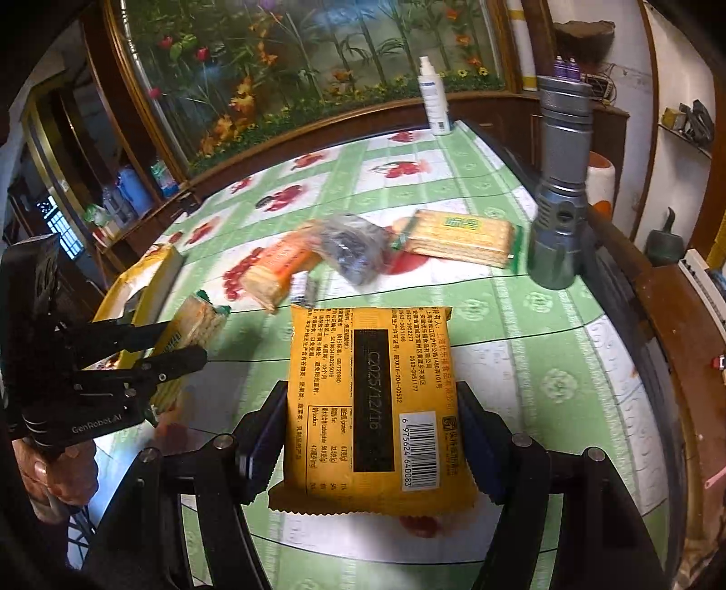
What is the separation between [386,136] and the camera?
52.4 cm

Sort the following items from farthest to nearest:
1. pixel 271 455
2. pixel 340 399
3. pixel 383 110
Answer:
pixel 383 110 > pixel 340 399 > pixel 271 455

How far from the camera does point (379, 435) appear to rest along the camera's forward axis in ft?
0.313

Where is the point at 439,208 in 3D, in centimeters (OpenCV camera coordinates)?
(7.6, -11.5, 28.6)

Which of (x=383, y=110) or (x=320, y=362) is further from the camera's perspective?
(x=383, y=110)

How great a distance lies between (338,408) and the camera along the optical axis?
3.98 inches

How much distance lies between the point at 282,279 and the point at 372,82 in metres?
1.214

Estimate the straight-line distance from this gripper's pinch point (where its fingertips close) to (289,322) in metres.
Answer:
0.130

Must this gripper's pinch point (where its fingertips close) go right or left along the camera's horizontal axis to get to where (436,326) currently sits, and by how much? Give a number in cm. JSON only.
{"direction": "right", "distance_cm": 2.8}

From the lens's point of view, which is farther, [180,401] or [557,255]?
[180,401]

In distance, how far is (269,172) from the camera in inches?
22.97

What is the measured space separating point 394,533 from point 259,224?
41.4 cm

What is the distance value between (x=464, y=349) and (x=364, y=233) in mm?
122

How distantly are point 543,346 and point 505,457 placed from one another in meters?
0.118

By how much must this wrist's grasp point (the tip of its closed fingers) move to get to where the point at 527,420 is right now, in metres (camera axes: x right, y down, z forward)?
(0.087, 0.024, 0.002)

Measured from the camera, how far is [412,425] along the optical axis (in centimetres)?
9.7

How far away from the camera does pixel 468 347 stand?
0.174 metres

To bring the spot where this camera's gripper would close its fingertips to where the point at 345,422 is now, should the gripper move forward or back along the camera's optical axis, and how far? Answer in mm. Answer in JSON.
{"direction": "back", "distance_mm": 31}

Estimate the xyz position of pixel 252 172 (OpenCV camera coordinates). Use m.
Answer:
(-0.596, -0.710, 1.200)

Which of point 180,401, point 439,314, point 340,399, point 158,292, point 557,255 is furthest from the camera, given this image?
point 158,292

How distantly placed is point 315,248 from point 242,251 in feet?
0.514

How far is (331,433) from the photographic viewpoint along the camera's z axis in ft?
0.314

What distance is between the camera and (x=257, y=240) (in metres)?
0.352

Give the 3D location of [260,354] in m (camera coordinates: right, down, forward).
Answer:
(-0.091, 0.035, 0.219)

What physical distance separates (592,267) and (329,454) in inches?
8.63

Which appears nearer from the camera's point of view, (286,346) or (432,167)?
(286,346)

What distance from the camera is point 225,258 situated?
352mm
